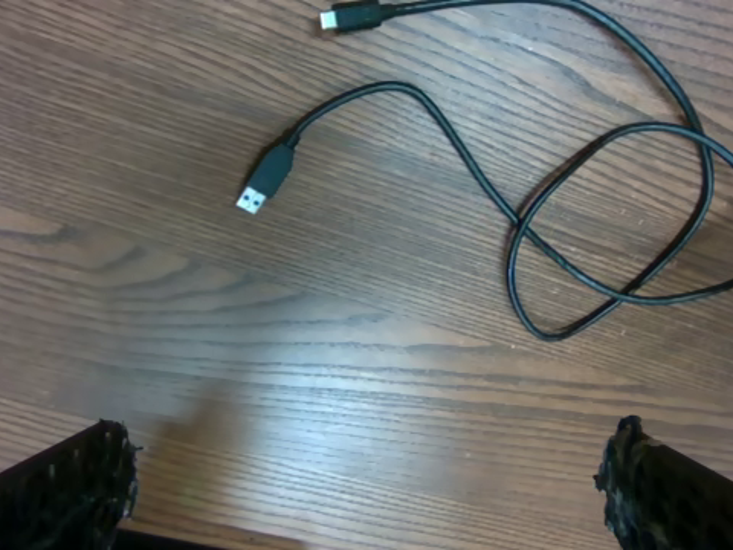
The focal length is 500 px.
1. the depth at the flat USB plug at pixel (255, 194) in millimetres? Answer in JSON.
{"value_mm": 260}
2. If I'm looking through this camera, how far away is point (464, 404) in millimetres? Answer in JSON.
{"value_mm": 316}
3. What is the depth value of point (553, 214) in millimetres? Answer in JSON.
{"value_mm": 277}
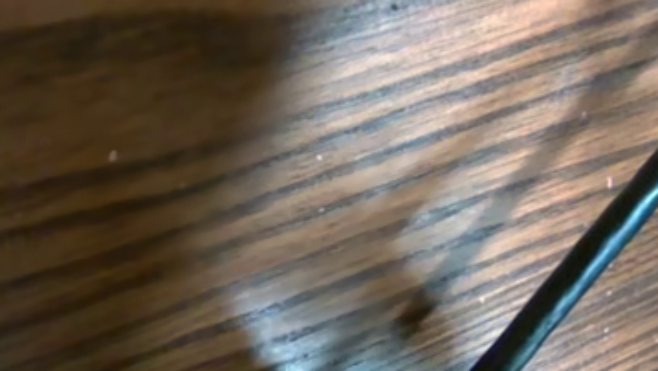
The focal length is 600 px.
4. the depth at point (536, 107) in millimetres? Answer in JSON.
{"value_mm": 81}
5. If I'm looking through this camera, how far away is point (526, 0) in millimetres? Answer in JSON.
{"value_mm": 75}
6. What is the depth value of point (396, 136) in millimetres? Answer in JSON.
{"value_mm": 78}
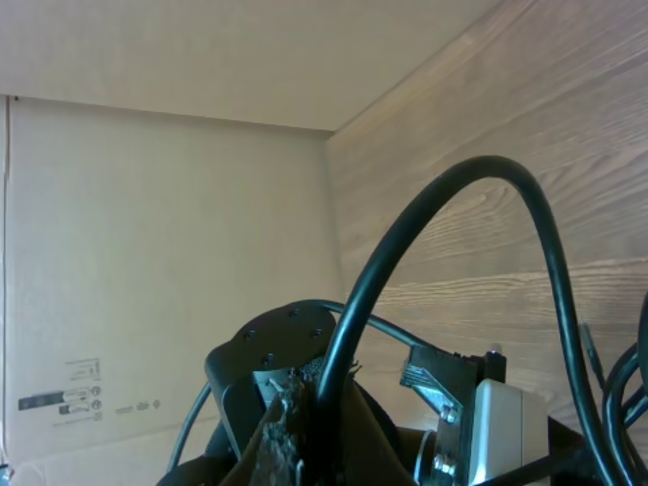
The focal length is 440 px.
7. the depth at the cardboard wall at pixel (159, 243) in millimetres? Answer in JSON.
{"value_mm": 890}
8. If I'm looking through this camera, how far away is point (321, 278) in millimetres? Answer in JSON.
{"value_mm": 1053}
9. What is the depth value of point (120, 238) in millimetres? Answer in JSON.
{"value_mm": 857}
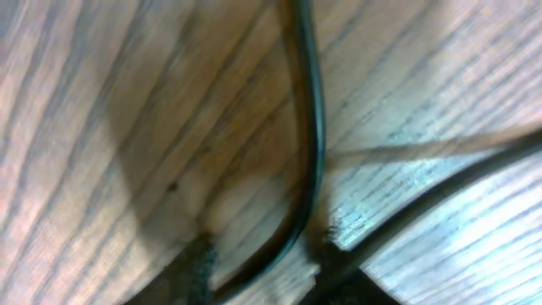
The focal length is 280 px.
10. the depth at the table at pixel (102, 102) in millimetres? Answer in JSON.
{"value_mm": 74}
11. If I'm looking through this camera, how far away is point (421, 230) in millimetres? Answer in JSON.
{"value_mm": 93}
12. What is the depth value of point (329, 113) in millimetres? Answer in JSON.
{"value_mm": 76}
